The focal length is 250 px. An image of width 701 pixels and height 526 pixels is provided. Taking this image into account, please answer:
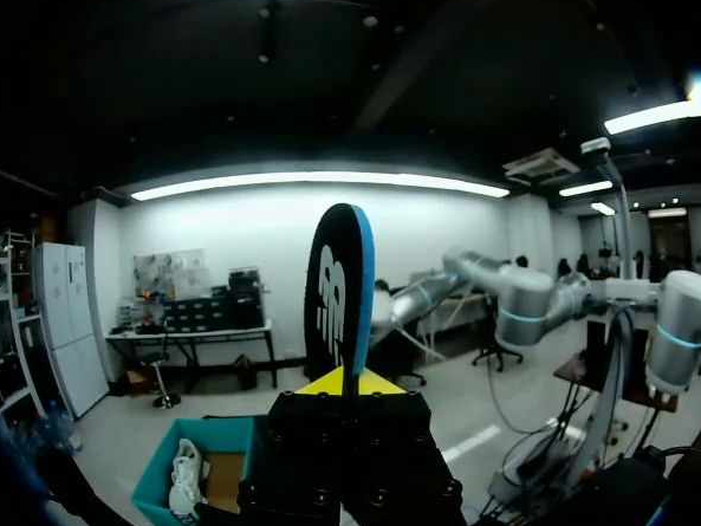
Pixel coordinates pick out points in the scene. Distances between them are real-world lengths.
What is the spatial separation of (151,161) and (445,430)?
4.432 m

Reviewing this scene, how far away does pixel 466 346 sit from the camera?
3.200 meters

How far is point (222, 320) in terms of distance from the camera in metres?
2.519

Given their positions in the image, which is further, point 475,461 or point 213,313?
point 213,313

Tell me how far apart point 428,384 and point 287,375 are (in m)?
1.728

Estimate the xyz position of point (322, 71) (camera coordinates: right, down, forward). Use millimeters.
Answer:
(-283, -1911, 1938)

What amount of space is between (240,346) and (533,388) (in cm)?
351.8

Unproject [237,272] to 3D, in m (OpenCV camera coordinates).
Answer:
(-1.305, 0.100, 2.667)

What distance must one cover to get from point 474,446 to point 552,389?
1.170m

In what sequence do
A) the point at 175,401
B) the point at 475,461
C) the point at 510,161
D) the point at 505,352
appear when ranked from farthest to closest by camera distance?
the point at 510,161, the point at 505,352, the point at 175,401, the point at 475,461

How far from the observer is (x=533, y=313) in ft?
1.364

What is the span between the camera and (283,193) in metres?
3.186

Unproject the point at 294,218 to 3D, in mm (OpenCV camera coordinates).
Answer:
(-729, -593, 3196)

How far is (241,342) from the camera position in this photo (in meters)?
2.964

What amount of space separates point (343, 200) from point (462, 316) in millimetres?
2710

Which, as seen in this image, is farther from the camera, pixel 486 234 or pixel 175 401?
pixel 486 234

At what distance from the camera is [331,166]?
303.3 centimetres

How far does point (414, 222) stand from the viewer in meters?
3.673

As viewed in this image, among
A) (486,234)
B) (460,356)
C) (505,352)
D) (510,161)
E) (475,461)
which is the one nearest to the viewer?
(475,461)

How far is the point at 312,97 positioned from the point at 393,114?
1.101 m

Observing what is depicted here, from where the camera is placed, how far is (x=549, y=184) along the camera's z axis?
151.61 inches

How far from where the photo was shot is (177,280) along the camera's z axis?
2.427 meters

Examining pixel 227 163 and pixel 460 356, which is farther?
pixel 460 356
